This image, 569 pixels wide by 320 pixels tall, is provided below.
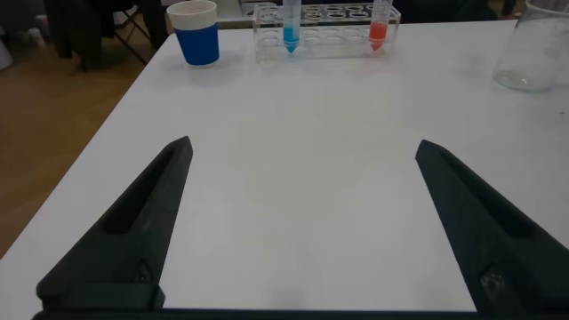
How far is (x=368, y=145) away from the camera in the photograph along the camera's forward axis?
0.34m

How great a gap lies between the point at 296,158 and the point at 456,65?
35.0 cm

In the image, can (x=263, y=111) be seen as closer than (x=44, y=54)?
Yes

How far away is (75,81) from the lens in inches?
79.30

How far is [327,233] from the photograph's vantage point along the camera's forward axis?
0.26 metres

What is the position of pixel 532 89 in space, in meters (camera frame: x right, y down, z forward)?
(0.360, -0.099, 0.404)

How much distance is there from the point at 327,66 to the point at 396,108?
15.1cm

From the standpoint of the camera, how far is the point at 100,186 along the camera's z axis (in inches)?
11.98

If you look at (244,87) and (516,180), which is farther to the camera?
(244,87)

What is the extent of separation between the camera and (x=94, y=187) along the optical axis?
0.30m

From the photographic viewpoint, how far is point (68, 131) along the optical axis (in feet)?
5.22

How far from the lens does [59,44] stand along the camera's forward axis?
199.0cm

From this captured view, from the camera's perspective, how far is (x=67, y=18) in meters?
1.86

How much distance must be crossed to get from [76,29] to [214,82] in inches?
80.93

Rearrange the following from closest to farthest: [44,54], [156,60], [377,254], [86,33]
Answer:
[377,254] → [156,60] → [86,33] → [44,54]

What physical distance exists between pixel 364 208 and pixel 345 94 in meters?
0.20

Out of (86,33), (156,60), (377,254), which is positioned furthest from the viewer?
(86,33)

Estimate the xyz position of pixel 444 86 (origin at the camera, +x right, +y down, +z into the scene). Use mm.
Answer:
(248, -108, 427)

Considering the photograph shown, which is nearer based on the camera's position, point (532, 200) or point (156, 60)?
point (532, 200)

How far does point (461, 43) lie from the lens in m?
0.54

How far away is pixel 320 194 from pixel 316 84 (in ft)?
0.71

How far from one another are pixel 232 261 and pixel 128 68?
2305 millimetres

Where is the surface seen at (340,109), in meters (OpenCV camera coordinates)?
(0.084, -0.067, 0.393)
